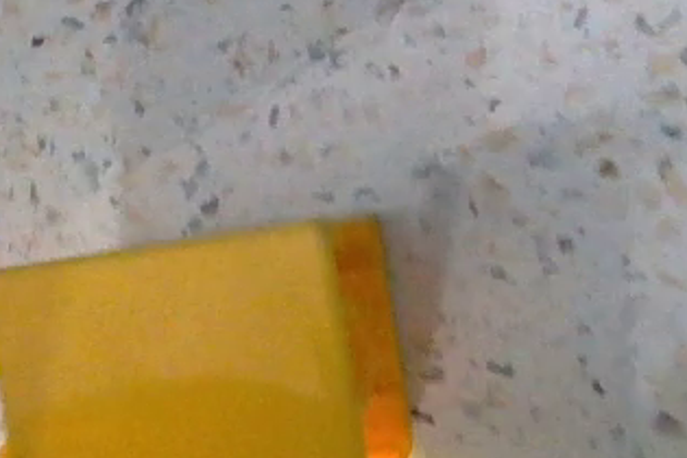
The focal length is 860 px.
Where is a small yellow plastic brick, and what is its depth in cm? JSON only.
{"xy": [201, 391], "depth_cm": 8.7}
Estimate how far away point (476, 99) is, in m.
0.109
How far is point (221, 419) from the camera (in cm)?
8.6
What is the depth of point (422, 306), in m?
0.112
